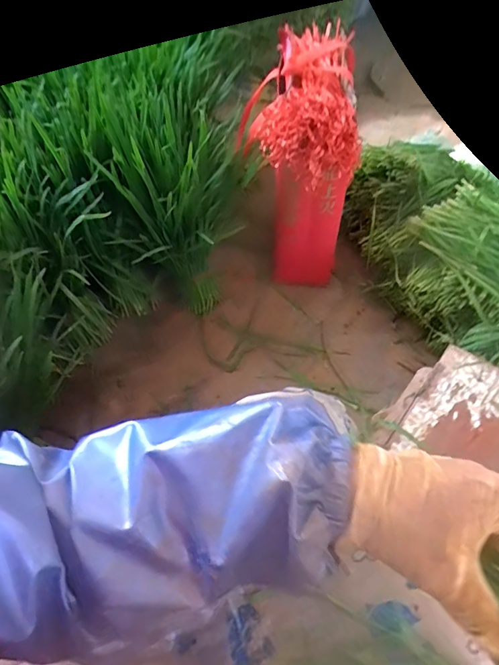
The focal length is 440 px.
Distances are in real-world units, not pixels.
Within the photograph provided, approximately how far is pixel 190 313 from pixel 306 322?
0.865ft

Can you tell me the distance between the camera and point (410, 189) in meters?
0.94

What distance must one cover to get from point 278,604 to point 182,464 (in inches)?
9.57

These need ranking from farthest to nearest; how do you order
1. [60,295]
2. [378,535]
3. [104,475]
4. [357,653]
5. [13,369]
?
[60,295] > [13,369] > [357,653] > [104,475] > [378,535]

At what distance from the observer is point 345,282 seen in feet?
3.32

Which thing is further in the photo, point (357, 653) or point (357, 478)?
point (357, 653)

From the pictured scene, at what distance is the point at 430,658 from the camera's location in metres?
0.38

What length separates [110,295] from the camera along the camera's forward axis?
878 millimetres

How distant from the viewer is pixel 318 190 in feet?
2.60

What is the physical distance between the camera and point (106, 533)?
228 mm

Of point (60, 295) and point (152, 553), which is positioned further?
point (60, 295)

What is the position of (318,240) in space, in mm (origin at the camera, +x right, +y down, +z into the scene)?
(139, -186, 895)

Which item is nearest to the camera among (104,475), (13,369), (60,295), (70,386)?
(104,475)

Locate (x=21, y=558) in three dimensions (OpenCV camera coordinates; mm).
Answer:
(-106, 105, 207)

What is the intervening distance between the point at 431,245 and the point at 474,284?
0.10m

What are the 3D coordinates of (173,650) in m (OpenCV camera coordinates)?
(-0.058, 0.243, 0.339)

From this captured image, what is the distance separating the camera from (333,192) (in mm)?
805

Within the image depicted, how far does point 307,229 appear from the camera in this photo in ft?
2.85

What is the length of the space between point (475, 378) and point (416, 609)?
13.55 inches

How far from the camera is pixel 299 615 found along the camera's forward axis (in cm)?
39.7

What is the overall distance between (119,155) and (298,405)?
1.760ft

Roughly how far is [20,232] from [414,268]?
2.294ft

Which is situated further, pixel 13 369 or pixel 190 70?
pixel 190 70
